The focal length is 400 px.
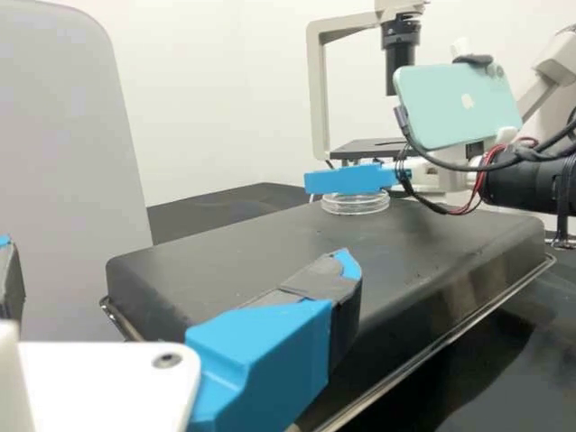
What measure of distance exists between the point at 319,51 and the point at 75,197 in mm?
417

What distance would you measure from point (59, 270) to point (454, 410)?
38.2 cm

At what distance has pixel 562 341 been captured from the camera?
0.378 m

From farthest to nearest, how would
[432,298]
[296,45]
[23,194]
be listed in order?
[296,45] > [23,194] > [432,298]

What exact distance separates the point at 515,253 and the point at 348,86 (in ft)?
2.765

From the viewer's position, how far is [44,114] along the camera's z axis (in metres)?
0.387

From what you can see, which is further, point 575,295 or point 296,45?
point 296,45

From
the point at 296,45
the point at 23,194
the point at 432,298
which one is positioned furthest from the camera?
the point at 296,45

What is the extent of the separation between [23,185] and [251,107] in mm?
1056

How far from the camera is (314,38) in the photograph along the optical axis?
24.87 inches

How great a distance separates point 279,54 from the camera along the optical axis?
1247mm

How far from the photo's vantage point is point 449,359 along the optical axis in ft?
1.199

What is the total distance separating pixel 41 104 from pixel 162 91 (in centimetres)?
81.8

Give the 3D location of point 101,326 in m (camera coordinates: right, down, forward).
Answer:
(-0.206, 0.122, 0.449)

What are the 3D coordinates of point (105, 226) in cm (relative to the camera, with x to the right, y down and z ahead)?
(-19.8, 1.2, 43.8)

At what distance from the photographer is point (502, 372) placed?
1.122 ft

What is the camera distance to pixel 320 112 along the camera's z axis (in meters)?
0.644

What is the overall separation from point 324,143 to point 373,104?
1.566 ft

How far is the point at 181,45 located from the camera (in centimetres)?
117.5

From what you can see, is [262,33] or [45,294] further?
[262,33]

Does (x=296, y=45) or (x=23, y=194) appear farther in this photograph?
(x=296, y=45)

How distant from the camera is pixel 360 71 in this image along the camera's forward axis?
1073mm

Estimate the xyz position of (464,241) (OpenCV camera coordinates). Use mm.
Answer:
(152, 22, 350)
